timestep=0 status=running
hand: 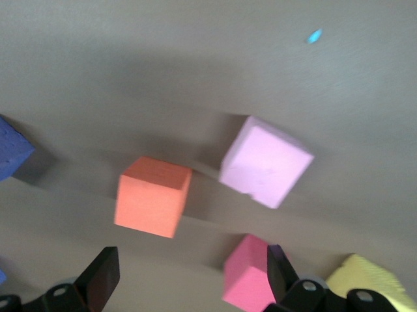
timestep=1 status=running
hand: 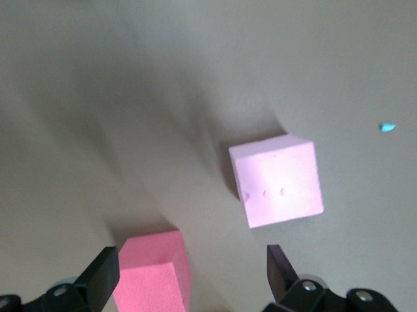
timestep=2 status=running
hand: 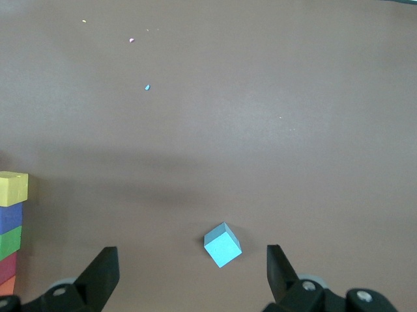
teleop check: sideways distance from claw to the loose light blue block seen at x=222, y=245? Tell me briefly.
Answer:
Estimate: 4.1 cm right.
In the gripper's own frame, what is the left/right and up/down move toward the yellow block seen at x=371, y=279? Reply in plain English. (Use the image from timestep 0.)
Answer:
19.5 cm right and 9.3 cm down to line up with the yellow block seen at x=371, y=279.
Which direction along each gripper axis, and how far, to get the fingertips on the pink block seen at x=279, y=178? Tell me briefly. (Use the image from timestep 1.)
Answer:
About 6.6 cm right, 3.8 cm up and 3.9 cm forward.
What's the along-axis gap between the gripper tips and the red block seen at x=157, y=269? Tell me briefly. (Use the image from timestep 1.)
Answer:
Around 4.6 cm forward.
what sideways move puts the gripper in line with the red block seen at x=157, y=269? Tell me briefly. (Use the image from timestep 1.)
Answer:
About 3.4 cm left.
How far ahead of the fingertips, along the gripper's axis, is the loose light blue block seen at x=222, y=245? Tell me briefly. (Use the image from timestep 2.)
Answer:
Roughly 34.7 cm ahead of the tips.
